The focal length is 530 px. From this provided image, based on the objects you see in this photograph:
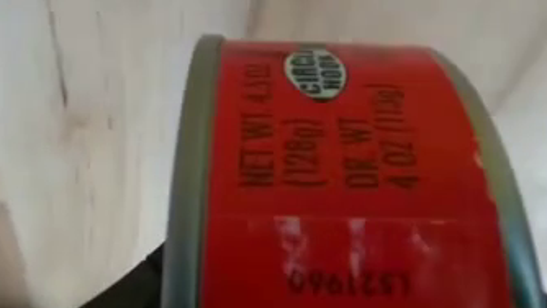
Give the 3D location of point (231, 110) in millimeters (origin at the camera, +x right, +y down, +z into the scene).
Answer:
(-6, -6, 71)

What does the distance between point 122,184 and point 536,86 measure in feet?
0.410

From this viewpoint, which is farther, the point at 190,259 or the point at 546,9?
the point at 546,9

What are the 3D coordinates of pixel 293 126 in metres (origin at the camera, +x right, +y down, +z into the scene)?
(0.003, -0.004, 0.069)

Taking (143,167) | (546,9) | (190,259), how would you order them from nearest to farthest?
1. (190,259)
2. (546,9)
3. (143,167)

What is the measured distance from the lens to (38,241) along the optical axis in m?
0.191

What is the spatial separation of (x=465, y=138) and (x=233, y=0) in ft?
0.233

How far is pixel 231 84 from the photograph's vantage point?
0.075 metres

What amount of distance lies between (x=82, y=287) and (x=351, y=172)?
0.598ft

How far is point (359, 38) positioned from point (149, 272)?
0.276 feet

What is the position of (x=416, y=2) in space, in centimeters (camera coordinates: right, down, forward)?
(3.3, -3.6, 12.5)

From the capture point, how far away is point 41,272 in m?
0.207

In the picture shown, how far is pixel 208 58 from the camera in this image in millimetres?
79

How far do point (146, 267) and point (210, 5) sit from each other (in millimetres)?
71

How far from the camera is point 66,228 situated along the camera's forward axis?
0.610ft

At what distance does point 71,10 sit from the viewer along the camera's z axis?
122 millimetres

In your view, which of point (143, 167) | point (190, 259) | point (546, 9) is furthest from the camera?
point (143, 167)

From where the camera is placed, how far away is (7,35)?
12.6cm

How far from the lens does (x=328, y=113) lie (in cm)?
7.1

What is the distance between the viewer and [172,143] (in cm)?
15.7

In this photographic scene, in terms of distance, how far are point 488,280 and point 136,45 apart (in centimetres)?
10.0

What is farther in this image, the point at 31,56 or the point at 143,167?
the point at 143,167

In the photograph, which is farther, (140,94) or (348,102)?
(140,94)
